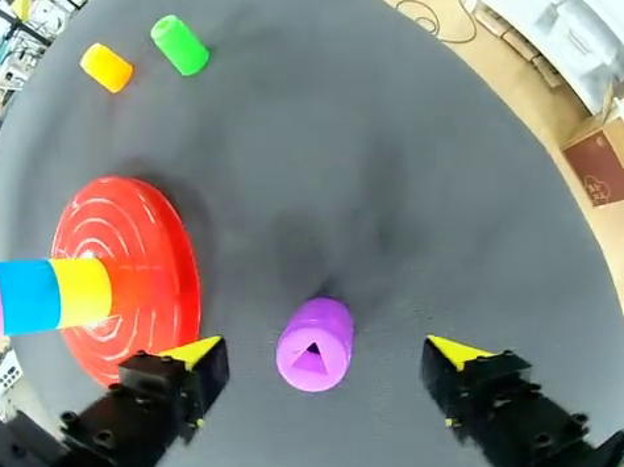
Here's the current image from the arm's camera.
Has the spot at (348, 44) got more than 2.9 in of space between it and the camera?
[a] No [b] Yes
[b] Yes
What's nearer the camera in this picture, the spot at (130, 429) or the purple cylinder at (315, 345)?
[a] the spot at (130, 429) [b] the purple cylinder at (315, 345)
[a] the spot at (130, 429)
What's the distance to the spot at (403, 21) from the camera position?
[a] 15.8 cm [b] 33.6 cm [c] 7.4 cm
[a] 15.8 cm
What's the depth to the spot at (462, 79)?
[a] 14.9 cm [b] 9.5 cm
[a] 14.9 cm
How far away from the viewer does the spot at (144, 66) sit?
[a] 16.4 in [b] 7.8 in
[b] 7.8 in
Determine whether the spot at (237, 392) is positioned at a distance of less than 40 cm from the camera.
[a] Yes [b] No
[a] Yes
